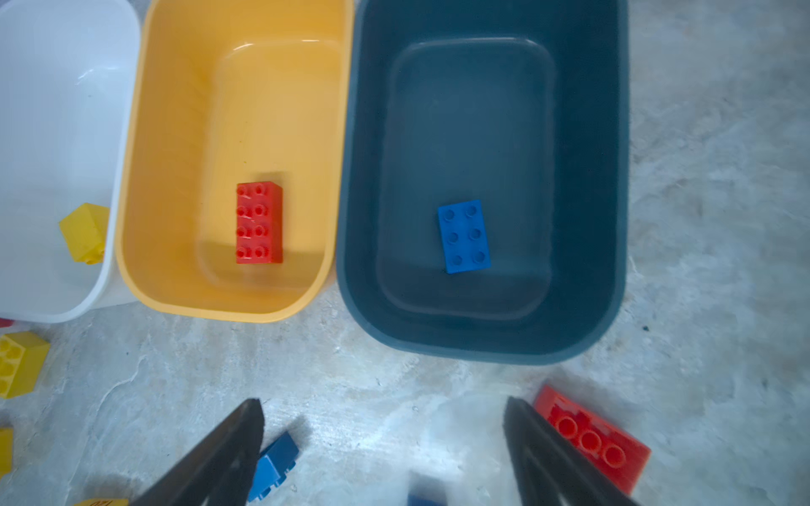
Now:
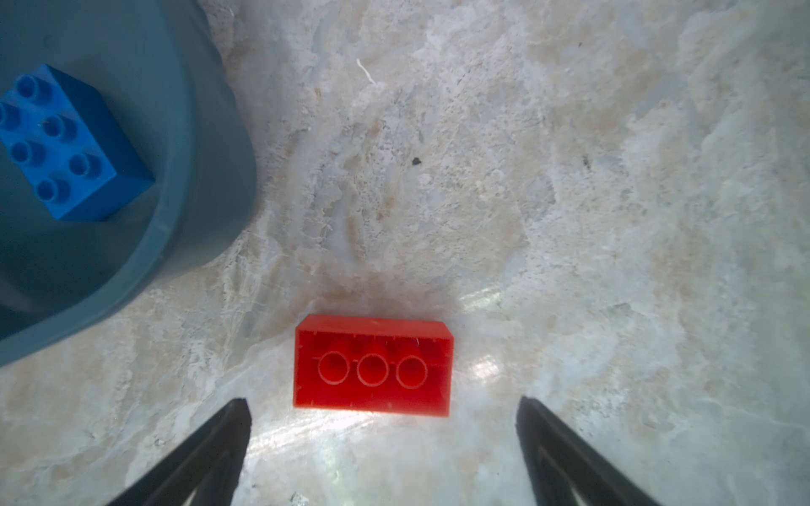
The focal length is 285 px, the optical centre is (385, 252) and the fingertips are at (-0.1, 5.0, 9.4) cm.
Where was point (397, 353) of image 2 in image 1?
[606, 440]
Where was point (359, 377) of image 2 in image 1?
[580, 441]
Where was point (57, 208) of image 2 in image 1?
[451, 268]
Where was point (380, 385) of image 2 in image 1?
[592, 453]
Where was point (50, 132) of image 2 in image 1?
[471, 235]
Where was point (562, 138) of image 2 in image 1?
[752, 361]
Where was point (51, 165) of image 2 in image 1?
[462, 248]
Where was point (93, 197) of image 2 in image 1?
[469, 271]
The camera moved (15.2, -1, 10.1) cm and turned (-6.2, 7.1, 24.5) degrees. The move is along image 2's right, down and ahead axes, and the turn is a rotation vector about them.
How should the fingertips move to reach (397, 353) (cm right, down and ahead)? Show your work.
In image 1: (606, 440)
Lens distortion: small
Corrected for the turn = (606, 440) rotated by (6.2, -7.1, -24.5) degrees = (590, 300)
Disparity in x = 590 - 397 = 193 px
Pixels from centre = 590 - 385 = 205 px
Depth = (focal length * move right - pixels from centre * move ahead) / disparity = (285 * 15.2 - 205 * 10.1) / 193 = (4332 - 2070.5) / 193 = 2261.5 / 193 = 11.7 cm
Right of the camera: about 0.5 cm
Down from the camera: about 3.9 cm
From the fingertips = (right, down, depth) - fingertips = (0.5, 3.9, 11.7) - (-0.1, 5.0, 9.4) = (0.6, -1.1, 2.3) cm
Between the fingers? no
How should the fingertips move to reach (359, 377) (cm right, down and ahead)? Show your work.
In image 1: (580, 441)
Lens distortion: small
Corrected for the turn = (580, 441) rotated by (6.2, -7.1, -24.5) degrees = (571, 311)
Disparity in x = 571 - 359 = 212 px
Pixels from centre = 571 - 385 = 186 px
Depth = (focal length * move right - pixels from centre * move ahead) / disparity = (285 * 15.2 - 186 * 10.1) / 212 = (4332 - 1878.6) / 212 = 2453.4 / 212 = 11.6 cm
Right of the camera: about -1.1 cm
Down from the camera: about 4.8 cm
From the fingertips = (right, down, depth) - fingertips = (-1.1, 4.8, 11.6) - (-0.1, 5.0, 9.4) = (-1.0, -0.2, 2.2) cm
Between the fingers? no
